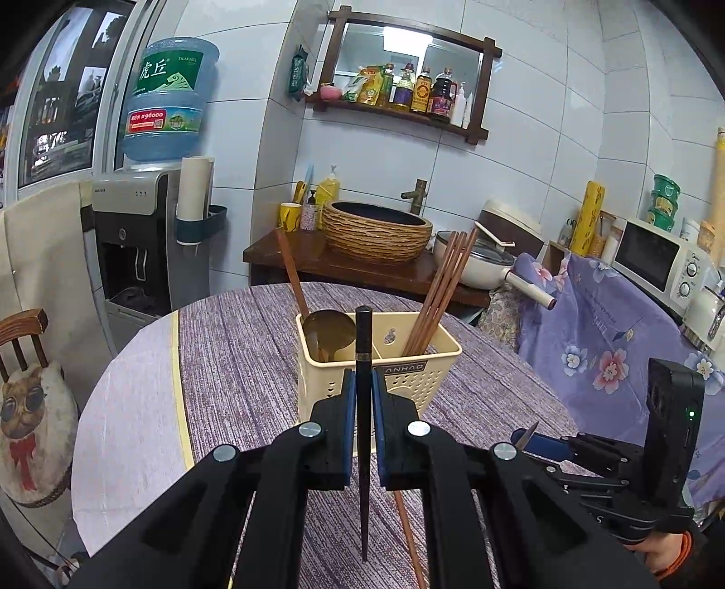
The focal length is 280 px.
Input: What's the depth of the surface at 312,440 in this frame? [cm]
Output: 7.3 cm.
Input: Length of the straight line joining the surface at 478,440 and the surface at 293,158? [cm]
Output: 114.2 cm.
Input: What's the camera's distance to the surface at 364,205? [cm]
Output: 106.0 cm.
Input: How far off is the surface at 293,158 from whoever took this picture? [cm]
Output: 101.5 cm.
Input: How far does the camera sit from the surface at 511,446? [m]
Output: 0.065 m.
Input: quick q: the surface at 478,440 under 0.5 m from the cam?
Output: Yes.
